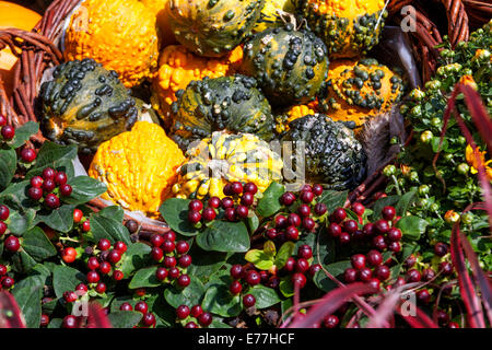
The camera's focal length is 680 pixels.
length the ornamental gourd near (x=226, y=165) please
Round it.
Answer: Approx. 9 cm
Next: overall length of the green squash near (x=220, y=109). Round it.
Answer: Approx. 10 cm
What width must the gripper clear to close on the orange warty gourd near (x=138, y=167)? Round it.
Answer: Approx. 9 cm
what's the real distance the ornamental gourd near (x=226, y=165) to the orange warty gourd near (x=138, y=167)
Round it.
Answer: Approx. 9 cm
